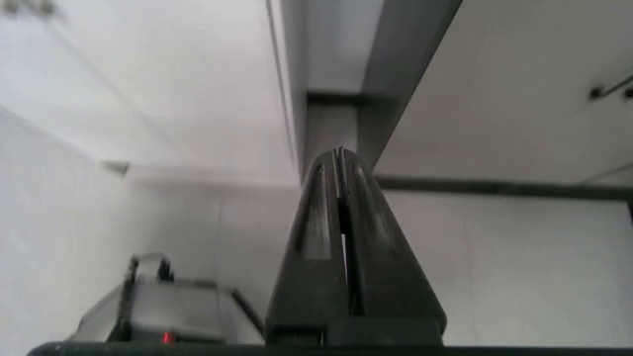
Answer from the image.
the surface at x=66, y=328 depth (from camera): 88.6 centimeters
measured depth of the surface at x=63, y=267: 89.1 centimeters
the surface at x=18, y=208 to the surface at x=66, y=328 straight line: 36.5 centimeters
